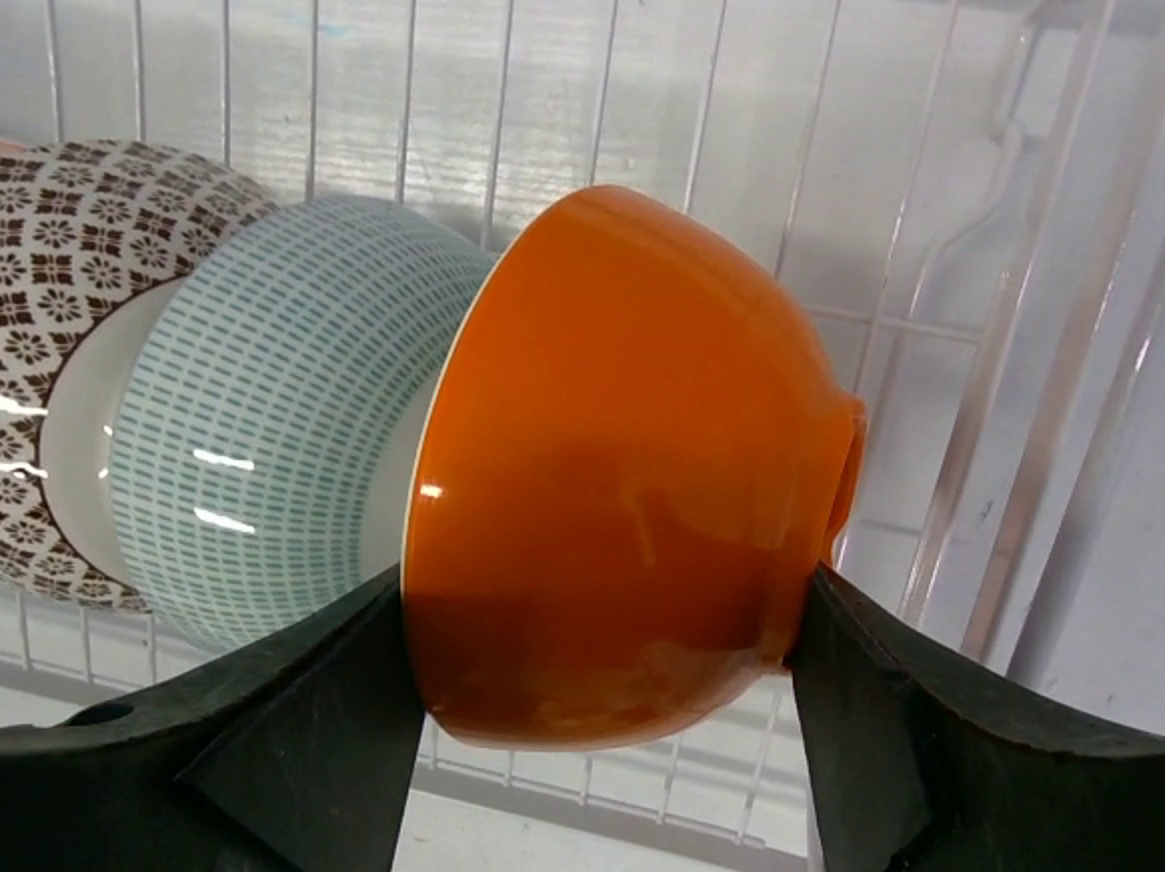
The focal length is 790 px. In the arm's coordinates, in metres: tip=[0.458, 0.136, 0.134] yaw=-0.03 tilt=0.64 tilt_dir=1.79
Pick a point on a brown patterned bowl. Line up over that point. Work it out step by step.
Brown patterned bowl: pixel (97, 225)
Where the gripper would land: (612, 573)
Offset right in the image ≈ -0.103 m
Offset up in the image ≈ 0.066 m
Image right, in the arm's axes = (cos(yaw), sin(yaw)) = (cos(-0.03), sin(-0.03)) = (1.000, -0.030)
Image up, in the arm's axes = (-sin(yaw), cos(yaw)) = (0.030, 1.000)
Move = offset right × image right + offset up × image up = -0.103 × (1.000, -0.030) + 0.066 × (0.030, 1.000) = (-0.101, 0.069) m
Goal = tip + move = (0.458, 0.136) + (-0.101, 0.069) = (0.357, 0.205) m
Distance to move = √((-0.101)² + 0.069²) = 0.122 m
Lined up to begin with (within 0.02 m)? 0.122 ≥ 0.02, so no
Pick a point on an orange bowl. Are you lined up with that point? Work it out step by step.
Orange bowl: pixel (645, 439)
Where the gripper would land: (612, 573)
Offset right in the image ≈ 0.011 m
Offset up in the image ≈ 0.031 m
Image right, in the arm's axes = (cos(yaw), sin(yaw)) = (cos(-0.03), sin(-0.03)) = (1.000, -0.030)
Image up, in the arm's axes = (-sin(yaw), cos(yaw)) = (0.030, 1.000)
Move = offset right × image right + offset up × image up = 0.011 × (1.000, -0.030) + 0.031 × (0.030, 1.000) = (0.012, 0.031) m
Goal = tip + move = (0.458, 0.136) + (0.012, 0.031) = (0.470, 0.167) m
Distance to move = √(0.012² + 0.031²) = 0.033 m
Lined up (within 0.02 m)? 0.033 ≥ 0.02, so no
